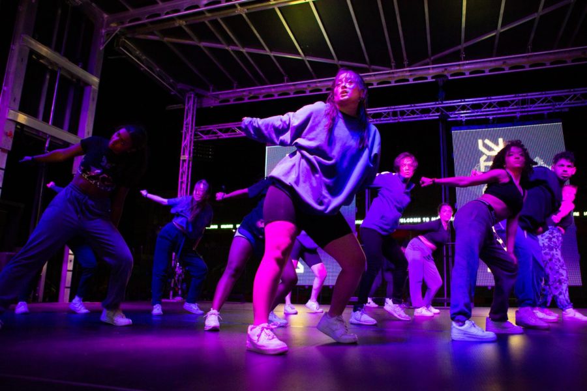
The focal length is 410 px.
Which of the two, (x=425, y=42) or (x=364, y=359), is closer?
(x=364, y=359)

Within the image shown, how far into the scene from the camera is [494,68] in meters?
8.12

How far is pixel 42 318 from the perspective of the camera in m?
3.47

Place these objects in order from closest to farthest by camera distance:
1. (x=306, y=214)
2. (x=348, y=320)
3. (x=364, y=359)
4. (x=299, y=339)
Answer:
1. (x=364, y=359)
2. (x=306, y=214)
3. (x=299, y=339)
4. (x=348, y=320)

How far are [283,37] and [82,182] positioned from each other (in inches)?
222

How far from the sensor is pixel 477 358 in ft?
6.14

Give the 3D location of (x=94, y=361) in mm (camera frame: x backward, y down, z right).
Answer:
(-1632, 653, -781)

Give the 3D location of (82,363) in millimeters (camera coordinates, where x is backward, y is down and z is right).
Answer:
(-1583, 641, -805)

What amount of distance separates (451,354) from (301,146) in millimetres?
1249

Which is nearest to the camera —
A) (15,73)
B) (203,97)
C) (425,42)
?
(15,73)

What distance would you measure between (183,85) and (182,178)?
7.01 feet

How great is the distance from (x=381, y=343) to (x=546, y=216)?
2.43 metres

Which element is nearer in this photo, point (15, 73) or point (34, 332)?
point (34, 332)

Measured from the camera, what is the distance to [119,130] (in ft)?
9.98

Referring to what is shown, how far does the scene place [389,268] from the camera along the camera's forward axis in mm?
7215

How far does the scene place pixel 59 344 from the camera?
6.78 feet

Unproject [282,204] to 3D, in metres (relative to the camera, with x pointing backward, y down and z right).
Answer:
(-2.07, 0.05, -0.06)

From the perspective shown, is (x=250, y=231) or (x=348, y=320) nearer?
(x=250, y=231)

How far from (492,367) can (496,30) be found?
7210 millimetres

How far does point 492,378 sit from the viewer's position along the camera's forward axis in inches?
56.6

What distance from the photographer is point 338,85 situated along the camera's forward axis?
2293 millimetres

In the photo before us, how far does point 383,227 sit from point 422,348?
7.27ft

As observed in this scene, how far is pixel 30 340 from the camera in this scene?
2168mm
